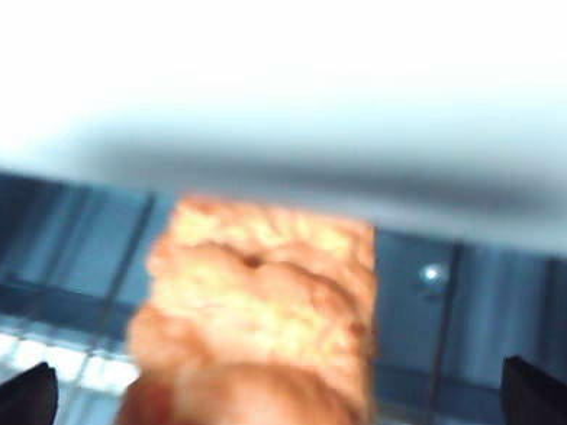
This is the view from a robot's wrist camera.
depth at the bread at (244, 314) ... 0.123 m.
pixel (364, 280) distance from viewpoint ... 0.130 m.
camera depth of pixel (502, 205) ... 0.097 m.
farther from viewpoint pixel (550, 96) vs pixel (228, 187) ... Pixel (228, 187).
